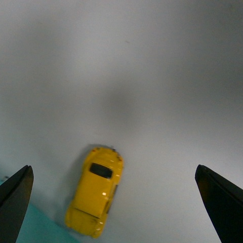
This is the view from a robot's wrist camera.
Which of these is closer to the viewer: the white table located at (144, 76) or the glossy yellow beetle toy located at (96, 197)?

The closer one is the glossy yellow beetle toy.

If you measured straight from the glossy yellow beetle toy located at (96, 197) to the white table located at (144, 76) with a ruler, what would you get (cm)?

Close to 14.8 centimeters.

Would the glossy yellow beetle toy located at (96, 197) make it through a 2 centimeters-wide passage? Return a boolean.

False

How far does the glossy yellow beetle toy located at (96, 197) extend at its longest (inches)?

3.8 inches.

